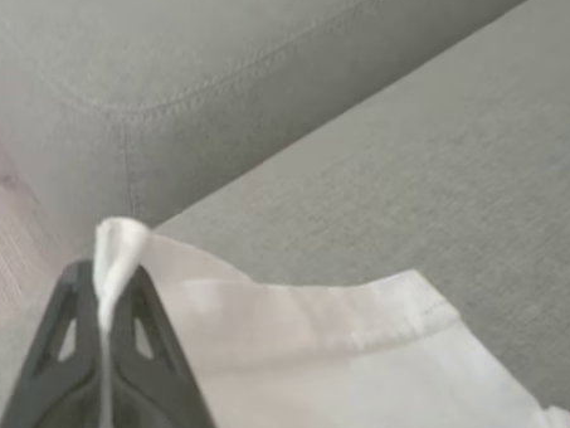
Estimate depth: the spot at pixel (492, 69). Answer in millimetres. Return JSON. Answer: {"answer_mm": 352}
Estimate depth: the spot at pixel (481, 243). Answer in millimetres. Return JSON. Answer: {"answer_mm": 261}
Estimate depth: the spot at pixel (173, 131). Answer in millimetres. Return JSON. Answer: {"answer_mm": 411}
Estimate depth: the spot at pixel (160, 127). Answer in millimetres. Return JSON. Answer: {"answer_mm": 410}
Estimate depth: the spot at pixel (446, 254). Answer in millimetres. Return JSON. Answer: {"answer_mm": 259}
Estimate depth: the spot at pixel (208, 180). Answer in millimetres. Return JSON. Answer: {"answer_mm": 428}
